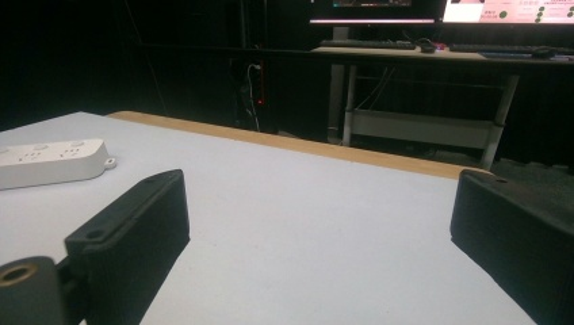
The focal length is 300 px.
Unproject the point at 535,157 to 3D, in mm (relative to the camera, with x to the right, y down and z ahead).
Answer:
(1758, -32, 2062)

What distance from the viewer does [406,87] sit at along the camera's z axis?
81.97 inches

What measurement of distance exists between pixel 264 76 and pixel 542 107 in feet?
6.23

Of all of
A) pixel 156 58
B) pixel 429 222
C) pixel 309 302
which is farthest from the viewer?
pixel 156 58

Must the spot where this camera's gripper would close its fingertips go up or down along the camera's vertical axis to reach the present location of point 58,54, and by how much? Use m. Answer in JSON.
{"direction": "up", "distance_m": 0.446}

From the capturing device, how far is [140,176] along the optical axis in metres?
0.38

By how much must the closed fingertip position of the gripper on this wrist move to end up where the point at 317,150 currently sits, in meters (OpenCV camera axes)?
(0.045, -0.026, 0.404)

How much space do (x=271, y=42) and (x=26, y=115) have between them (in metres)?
1.51

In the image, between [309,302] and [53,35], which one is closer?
[309,302]

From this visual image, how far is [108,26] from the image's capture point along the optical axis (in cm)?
135.5

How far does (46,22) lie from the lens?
3.735ft

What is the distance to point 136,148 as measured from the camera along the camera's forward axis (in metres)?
0.47

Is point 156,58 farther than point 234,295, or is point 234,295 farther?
point 156,58

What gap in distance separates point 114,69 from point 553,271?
1683mm

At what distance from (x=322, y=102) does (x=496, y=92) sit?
1.10 m

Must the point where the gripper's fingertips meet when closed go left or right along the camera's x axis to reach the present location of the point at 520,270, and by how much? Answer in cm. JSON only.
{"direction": "right", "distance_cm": 4.8}

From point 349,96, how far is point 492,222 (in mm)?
1715

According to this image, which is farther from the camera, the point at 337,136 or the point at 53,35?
the point at 337,136

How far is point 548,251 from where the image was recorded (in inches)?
2.52

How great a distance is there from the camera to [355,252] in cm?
26.1

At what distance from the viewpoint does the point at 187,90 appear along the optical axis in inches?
63.48

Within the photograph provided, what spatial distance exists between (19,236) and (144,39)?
4.604 ft

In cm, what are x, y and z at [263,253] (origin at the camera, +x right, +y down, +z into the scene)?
(-2.0, 8.0, 25.7)

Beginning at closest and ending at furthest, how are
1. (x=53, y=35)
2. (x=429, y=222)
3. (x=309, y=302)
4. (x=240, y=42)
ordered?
(x=309, y=302) < (x=429, y=222) < (x=53, y=35) < (x=240, y=42)

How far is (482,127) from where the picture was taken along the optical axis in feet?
5.20

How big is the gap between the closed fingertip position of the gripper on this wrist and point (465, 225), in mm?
53

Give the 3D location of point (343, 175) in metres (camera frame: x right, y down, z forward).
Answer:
(0.076, 0.018, 0.395)
